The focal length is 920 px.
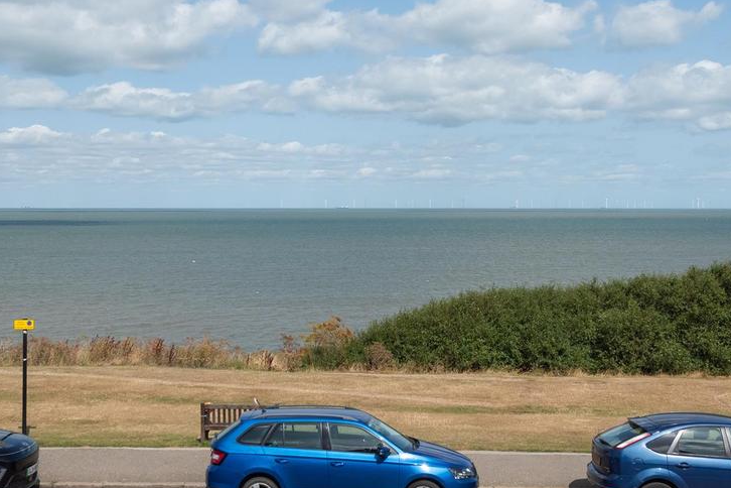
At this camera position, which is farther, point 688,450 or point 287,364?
point 287,364

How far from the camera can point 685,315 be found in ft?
98.7

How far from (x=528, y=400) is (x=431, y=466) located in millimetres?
10773

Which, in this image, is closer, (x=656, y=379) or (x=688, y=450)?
(x=688, y=450)

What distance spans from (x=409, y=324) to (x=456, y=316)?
158 cm

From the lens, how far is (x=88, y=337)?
141ft

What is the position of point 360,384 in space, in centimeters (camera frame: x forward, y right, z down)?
(2572, -13, 390)

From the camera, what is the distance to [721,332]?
97.2 ft

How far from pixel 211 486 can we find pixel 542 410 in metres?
11.0

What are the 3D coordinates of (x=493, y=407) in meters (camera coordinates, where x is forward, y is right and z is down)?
(22.47, 3.10, 3.95)

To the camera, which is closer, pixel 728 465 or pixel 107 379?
pixel 728 465

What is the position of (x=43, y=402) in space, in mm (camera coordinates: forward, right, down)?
(22327, -7795, 3843)

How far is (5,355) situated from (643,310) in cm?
2126

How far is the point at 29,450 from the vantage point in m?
14.0

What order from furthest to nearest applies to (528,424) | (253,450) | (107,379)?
(107,379) → (528,424) → (253,450)

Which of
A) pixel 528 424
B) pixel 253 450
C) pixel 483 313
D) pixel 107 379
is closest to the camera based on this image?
pixel 253 450

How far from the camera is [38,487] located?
14.7 meters

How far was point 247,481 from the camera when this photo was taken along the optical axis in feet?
43.2

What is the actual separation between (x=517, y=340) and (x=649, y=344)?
13.7 feet

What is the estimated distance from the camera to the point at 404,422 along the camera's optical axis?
20254 millimetres

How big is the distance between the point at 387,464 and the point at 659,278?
2124cm

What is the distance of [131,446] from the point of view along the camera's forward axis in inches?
678

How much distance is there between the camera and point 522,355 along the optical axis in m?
29.6
